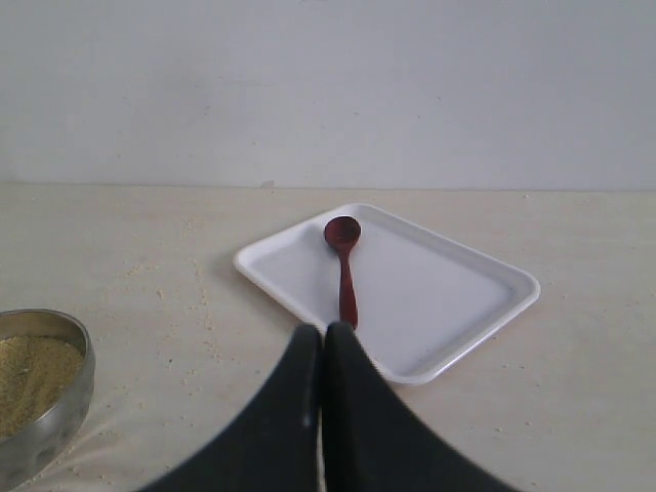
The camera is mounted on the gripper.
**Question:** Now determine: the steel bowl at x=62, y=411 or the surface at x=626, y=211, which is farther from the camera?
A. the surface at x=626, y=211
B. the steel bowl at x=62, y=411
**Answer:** A

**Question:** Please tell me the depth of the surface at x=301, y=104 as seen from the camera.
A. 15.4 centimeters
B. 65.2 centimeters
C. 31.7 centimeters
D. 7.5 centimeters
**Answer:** B

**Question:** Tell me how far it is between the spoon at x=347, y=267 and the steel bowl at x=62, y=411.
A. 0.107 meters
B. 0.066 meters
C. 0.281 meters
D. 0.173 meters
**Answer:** C

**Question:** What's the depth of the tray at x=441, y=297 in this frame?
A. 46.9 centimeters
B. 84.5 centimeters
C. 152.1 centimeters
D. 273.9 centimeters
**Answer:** A

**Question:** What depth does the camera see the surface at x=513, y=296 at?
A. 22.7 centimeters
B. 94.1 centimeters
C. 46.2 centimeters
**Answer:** C

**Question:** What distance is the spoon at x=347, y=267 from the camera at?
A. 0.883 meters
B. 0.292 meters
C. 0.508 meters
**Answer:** C

